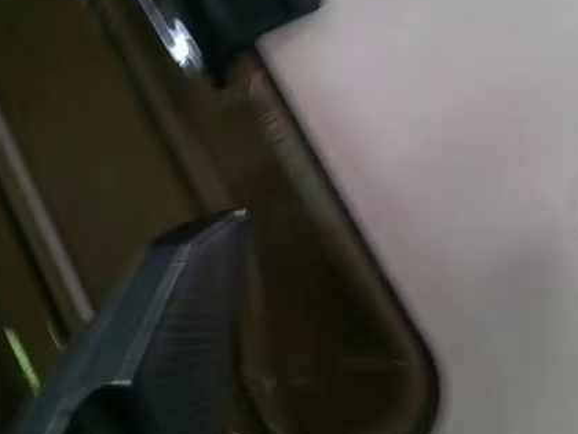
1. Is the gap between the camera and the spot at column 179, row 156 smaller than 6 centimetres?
no
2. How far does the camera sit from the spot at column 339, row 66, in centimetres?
~12.5 centimetres
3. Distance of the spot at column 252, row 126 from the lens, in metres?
~0.123 metres
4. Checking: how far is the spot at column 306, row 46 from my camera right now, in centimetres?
~12.7 centimetres
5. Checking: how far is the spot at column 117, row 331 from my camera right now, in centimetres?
~6.4 centimetres
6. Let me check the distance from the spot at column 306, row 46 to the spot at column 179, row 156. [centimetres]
~3.9 centimetres
